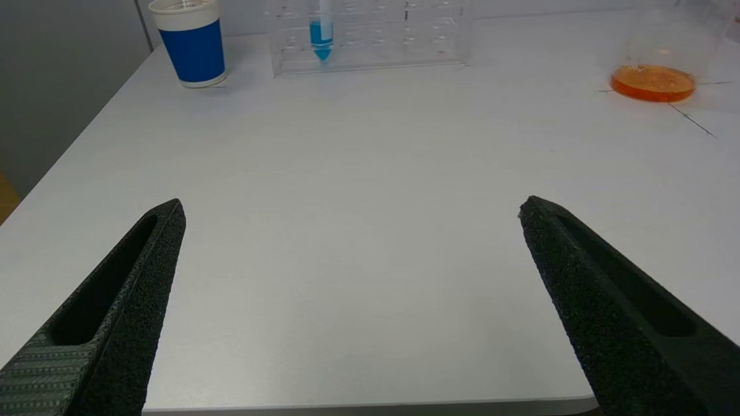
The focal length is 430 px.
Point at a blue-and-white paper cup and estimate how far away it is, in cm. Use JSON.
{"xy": [188, 25], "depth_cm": 46.3}
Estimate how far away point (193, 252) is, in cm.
30.4
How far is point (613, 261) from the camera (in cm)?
8.9
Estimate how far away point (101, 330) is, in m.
0.078
